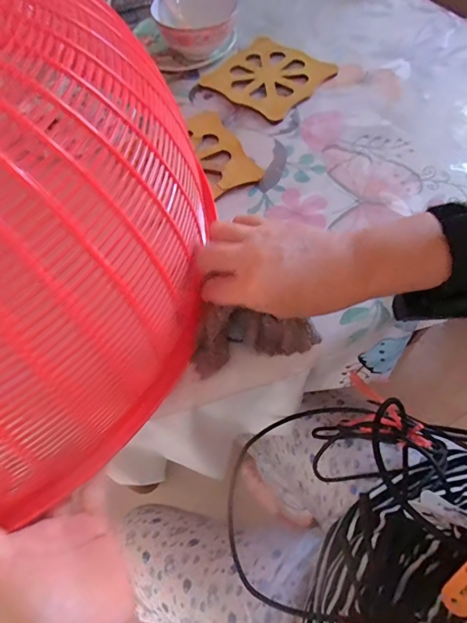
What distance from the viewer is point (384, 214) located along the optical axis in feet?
1.39

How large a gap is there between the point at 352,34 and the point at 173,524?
0.76 meters

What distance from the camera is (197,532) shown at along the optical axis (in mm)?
555

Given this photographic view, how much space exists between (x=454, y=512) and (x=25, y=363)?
1.149ft

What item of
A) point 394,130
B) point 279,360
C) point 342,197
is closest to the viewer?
point 279,360

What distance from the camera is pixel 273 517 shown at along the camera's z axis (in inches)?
21.61

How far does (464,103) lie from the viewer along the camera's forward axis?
501mm

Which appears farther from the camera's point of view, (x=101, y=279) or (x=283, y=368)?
(x=283, y=368)

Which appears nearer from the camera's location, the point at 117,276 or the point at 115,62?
the point at 117,276

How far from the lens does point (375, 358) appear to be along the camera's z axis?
0.45m

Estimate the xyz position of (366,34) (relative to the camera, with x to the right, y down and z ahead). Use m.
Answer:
(0.195, -0.406, 0.586)

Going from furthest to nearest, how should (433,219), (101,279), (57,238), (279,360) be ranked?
(279,360) → (433,219) → (101,279) → (57,238)

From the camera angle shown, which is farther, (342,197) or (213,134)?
(213,134)

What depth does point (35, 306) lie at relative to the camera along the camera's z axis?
0.679 ft

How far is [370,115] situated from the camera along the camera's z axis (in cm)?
49.7

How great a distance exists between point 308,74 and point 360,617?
611 millimetres

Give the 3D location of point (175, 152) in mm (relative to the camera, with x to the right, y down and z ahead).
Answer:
(-57, -157, 392)

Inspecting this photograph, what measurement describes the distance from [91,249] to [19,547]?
190 mm

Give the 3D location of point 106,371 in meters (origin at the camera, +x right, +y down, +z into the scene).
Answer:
(-0.082, 0.039, 0.257)

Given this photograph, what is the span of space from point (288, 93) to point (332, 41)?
146 mm

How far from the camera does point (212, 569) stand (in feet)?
1.65

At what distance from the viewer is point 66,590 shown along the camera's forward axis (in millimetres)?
230
